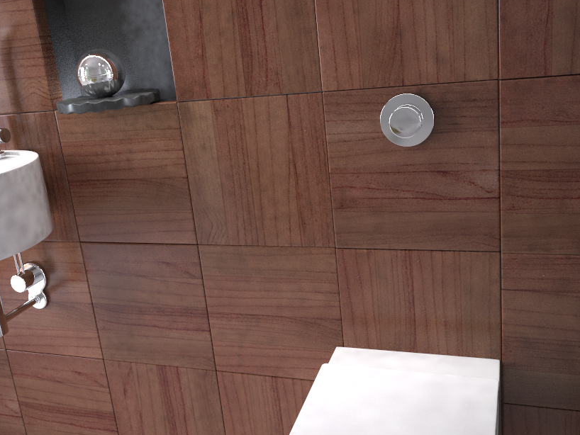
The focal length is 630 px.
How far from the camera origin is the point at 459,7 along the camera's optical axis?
1072mm

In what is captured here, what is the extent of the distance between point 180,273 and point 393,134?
0.59m

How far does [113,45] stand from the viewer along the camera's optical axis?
4.70 feet

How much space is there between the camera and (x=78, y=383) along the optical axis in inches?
64.7

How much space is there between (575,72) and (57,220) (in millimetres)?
1152

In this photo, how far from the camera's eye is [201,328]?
4.79 ft

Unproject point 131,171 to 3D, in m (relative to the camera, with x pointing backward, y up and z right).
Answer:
(-1.39, 0.10, -0.35)

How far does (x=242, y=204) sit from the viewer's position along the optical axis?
1326mm

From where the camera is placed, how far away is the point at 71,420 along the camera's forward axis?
1.70m

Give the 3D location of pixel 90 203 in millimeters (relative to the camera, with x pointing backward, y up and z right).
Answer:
(-1451, 32, -466)

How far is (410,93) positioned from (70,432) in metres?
1.29

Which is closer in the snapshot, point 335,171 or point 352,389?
point 352,389

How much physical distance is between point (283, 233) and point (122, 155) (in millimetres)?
402

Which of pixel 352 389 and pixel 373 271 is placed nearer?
pixel 352 389

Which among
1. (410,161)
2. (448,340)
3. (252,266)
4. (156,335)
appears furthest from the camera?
(156,335)

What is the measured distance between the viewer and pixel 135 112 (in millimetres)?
1337

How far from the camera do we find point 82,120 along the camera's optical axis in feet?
4.55

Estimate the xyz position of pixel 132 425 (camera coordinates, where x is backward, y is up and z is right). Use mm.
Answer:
(-1629, -538, -407)

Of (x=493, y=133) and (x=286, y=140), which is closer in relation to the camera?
(x=493, y=133)

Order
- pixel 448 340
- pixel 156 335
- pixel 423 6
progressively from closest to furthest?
pixel 423 6 → pixel 448 340 → pixel 156 335

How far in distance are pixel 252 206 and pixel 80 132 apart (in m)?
0.44

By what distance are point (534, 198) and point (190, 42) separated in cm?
72

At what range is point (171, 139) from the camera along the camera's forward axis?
1.33 m
